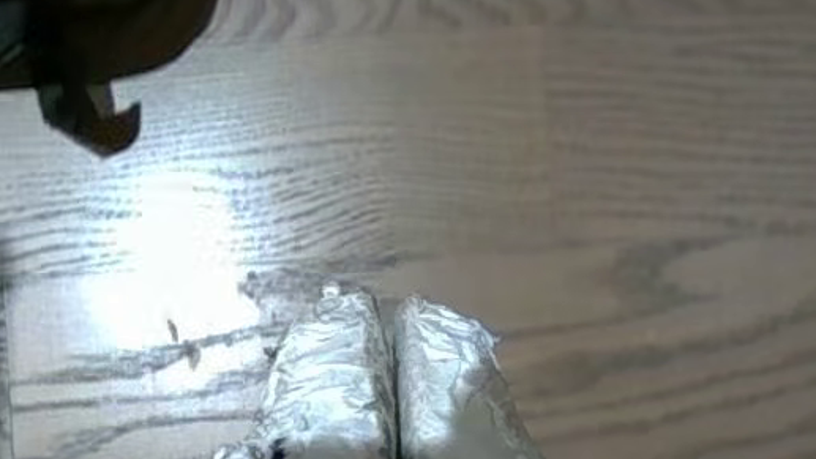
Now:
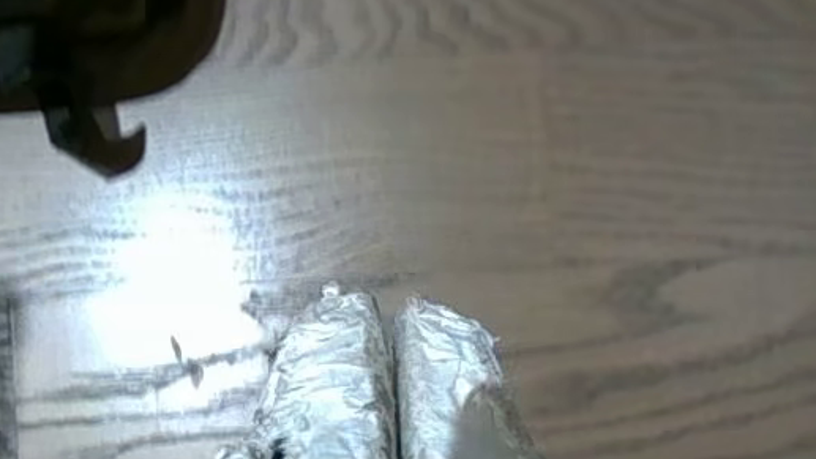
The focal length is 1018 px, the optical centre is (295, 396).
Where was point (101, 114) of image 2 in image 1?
[96, 91]
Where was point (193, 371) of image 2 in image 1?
[190, 353]
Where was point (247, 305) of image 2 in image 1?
[244, 285]
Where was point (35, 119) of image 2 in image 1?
[28, 96]
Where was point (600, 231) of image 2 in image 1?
[604, 210]
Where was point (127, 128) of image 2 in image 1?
[121, 105]
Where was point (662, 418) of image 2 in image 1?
[665, 400]
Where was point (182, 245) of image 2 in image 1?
[178, 224]
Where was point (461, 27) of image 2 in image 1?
[463, 1]
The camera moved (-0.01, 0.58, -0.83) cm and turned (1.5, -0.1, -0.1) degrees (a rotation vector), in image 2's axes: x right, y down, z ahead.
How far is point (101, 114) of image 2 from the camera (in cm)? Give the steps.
Match in image 1: (96, 91)
Lens distortion: small
Without the rotation = (96, 91) rotated by (-1.5, 0.1, 0.1) degrees = (100, 120)
Disparity in y = 120 − 114 = 6 px, too small to triangulate
Depth ≈ 63.0 cm
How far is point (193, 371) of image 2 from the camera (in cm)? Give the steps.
Match in image 1: (190, 353)
Lens distortion: small
Without the rotation = (190, 353) rotated by (-1.5, 0.1, 0.1) degrees = (192, 379)
Disparity in y = 379 − 371 = 8 px, too small to triangulate
Depth ≈ 62.4 cm
